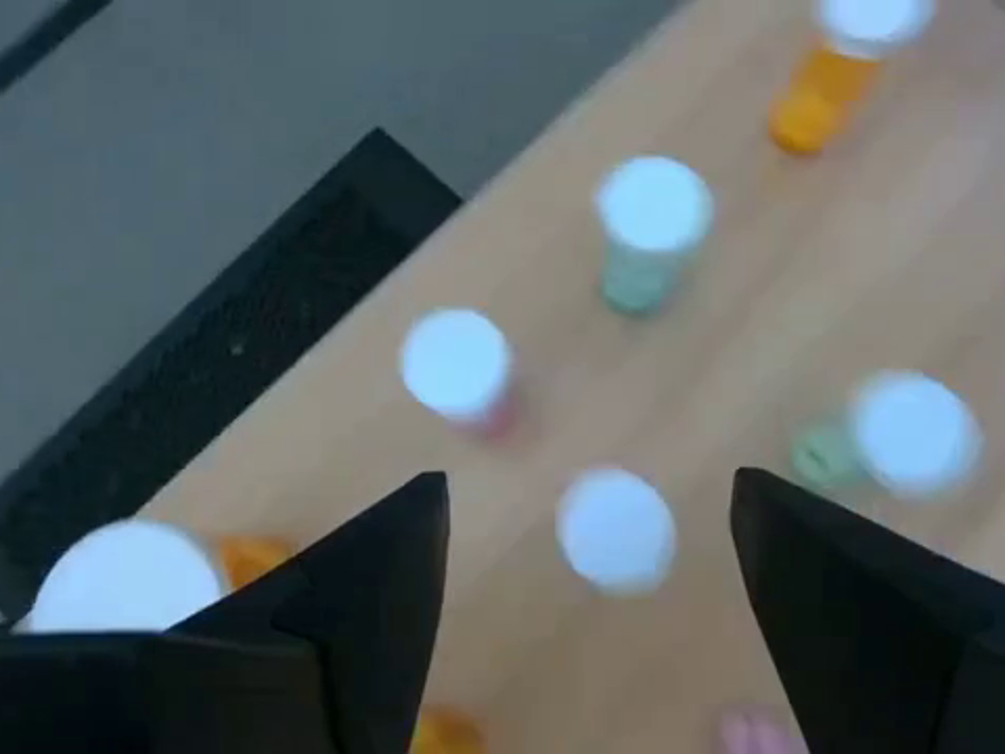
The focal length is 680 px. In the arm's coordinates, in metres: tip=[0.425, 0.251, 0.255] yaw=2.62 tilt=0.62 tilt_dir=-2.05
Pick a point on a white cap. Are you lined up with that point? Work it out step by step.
White cap: at (616, 522)
Spot straight below the gripper: (580, 521)
Gap right in the image ≈ 0.008 m
Gap up in the image ≈ 0.000 m
Image right, in the arm's axes = (cos(yaw), sin(yaw)) = (cos(2.62), sin(2.62)) = (-0.867, 0.498)
Image up, in the arm's axes = (-sin(yaw), cos(yaw)) = (-0.498, -0.867)
Move = gap right × image right + gap up × image up = 0.008 × (-0.867, 0.498) + 0.000 × (-0.498, -0.867) = (-0.007, 0.004) m
Target = tip + move = (0.425, 0.251) + (-0.007, 0.004) = (0.418, 0.255) m
Length of the move = √((-0.007)² + 0.004²) = 0.008 m
Lined up (within 0.02 m)? 0.008 < 0.02, so yes
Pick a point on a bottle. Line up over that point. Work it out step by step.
Bottle: at (811, 118)
Spot straight below the gripper: (580, 521)
Gap right in the image ≈ 0.082 m
Gap up in the image ≈ 0.134 m
Image right, in the arm's axes = (cos(yaw), sin(yaw)) = (cos(2.62), sin(2.62)) = (-0.867, 0.498)
Image up, in the arm's axes = (-sin(yaw), cos(yaw)) = (-0.498, -0.867)
Move = gap right × image right + gap up × image up = 0.082 × (-0.867, 0.498) + 0.134 × (-0.498, -0.867) = (-0.138, -0.075) m
Target = tip + move = (0.425, 0.251) + (-0.138, -0.075) = (0.287, 0.176) m
Length of the move = √((-0.138)² + (-0.075)²) = 0.157 m
Lined up already (within 0.02 m)? 0.157 ≥ 0.02, so no
